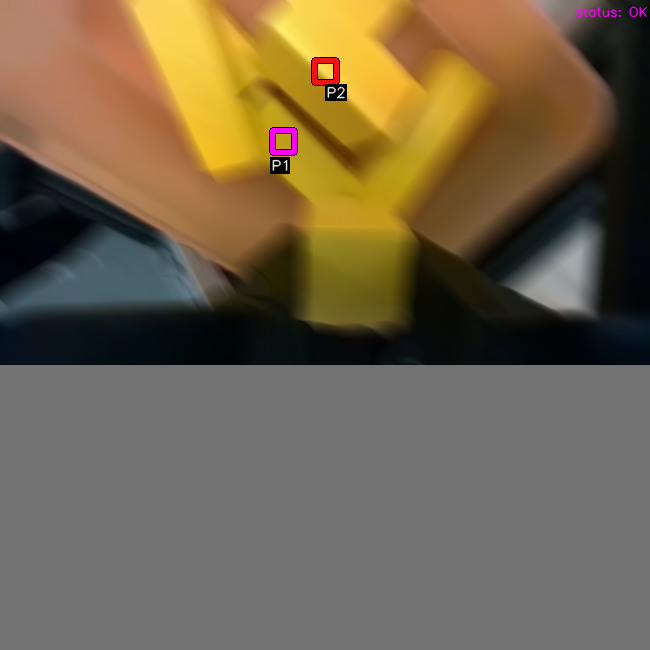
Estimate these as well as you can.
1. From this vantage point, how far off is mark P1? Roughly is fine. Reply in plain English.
150 mm, roughly.
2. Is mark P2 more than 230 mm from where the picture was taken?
nope
